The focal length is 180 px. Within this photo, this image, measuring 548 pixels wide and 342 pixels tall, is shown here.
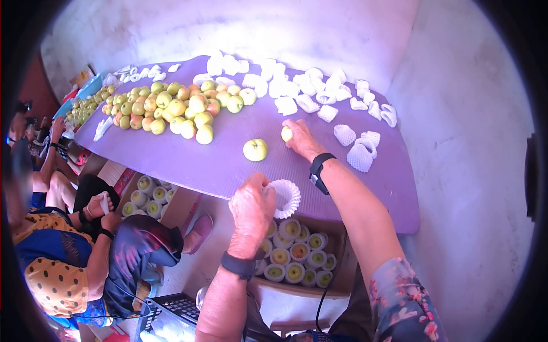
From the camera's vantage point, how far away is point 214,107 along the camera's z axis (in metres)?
0.55

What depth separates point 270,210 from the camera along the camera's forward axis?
286 mm

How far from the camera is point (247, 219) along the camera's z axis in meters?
0.27

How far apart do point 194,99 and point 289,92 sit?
1.196ft

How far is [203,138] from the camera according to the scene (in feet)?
1.63

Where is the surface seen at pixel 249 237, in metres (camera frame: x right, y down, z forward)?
(-0.035, 0.095, 0.261)

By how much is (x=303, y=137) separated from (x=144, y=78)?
1208 millimetres

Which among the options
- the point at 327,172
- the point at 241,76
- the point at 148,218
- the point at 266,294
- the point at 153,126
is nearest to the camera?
the point at 327,172

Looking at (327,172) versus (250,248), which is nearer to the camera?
(250,248)

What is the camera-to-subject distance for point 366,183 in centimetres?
47.5

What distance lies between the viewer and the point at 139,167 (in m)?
0.47

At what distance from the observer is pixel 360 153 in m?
0.46

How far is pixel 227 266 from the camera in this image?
0.24m

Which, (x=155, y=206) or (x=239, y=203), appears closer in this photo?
(x=239, y=203)

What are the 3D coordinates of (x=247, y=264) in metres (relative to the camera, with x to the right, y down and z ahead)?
(-0.038, 0.134, 0.244)

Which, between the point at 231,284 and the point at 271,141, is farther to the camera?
the point at 271,141

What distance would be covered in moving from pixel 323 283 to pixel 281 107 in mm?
725

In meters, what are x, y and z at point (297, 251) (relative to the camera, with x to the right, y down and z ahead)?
(0.103, 0.299, 0.656)

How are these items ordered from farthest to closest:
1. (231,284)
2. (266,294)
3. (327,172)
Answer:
(266,294) → (327,172) → (231,284)

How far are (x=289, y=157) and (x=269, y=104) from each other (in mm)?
255

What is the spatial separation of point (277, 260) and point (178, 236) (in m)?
0.38

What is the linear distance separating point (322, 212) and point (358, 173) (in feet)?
0.63

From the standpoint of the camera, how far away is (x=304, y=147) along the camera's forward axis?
0.40m
